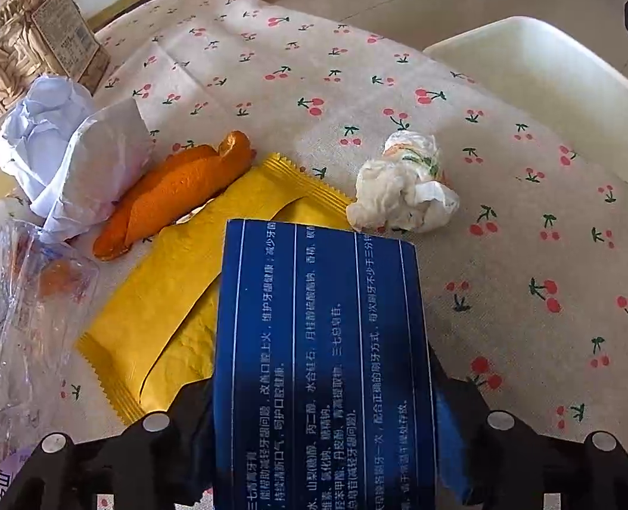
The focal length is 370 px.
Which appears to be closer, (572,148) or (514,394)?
(514,394)

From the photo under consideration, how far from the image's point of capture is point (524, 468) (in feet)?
0.18

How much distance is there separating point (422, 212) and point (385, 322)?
2.17 inches

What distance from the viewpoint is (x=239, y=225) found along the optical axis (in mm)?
101

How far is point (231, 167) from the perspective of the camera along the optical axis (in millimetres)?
161

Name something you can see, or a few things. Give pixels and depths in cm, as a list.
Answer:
- blue box (325, 415): 8.3 cm

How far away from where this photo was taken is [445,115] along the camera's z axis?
184 millimetres

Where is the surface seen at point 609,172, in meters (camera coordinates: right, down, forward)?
(0.166, -0.048, 0.153)

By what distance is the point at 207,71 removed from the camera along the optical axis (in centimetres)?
22.4

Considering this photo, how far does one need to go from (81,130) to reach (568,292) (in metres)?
0.22

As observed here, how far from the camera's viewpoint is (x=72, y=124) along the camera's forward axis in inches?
5.95

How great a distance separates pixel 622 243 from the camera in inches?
5.22

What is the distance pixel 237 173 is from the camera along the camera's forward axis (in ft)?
0.53

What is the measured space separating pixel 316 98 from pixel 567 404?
19.7 cm

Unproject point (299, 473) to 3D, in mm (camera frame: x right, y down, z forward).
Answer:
(-4, 51, 75)

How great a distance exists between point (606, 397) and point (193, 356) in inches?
6.46

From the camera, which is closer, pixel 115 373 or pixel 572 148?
pixel 115 373
